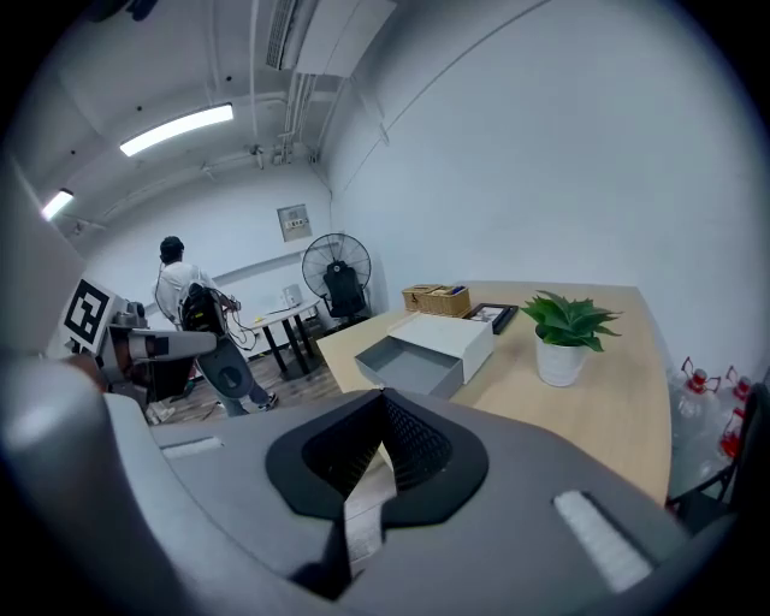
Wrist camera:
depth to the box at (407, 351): 0.50 meters.
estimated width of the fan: 0.77 meters.
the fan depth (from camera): 2.17 meters.
